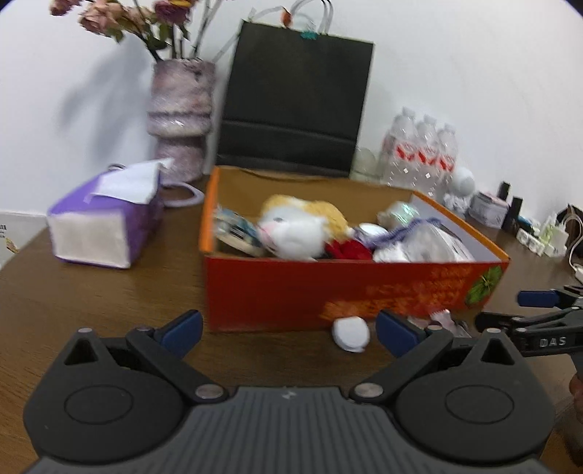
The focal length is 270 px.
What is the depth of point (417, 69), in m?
0.497
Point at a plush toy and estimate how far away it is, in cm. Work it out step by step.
Position in the image: (294, 234)
Edge pixels: (257, 225), (325, 241)
Apparent size = sqrt((325 - 257)^2 + (241 - 225)^2) = 70 px
Actual size: about 6.4 cm
Distance = focal length * actual size / apparent size = 270 * 6.4 / 70 = 24.7 cm
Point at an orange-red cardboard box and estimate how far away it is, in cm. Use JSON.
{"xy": [268, 293], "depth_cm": 18.3}
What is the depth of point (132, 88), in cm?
47.2
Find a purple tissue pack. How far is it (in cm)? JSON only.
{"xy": [104, 231], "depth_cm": 21.5}
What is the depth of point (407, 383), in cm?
6.2
